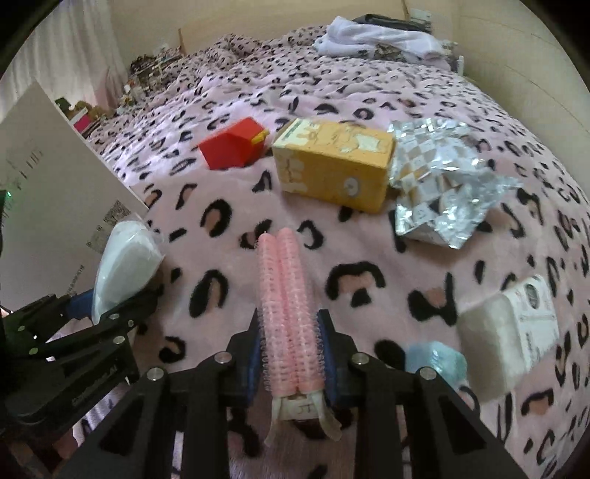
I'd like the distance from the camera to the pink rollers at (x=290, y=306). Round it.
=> approximately 10 centimetres
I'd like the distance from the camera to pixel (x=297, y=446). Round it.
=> approximately 9 centimetres
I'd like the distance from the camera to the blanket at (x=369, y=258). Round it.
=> approximately 15 centimetres
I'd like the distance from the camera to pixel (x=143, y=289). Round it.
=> approximately 14 centimetres
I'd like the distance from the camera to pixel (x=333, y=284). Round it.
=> approximately 14 centimetres
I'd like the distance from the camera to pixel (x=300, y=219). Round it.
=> approximately 17 centimetres
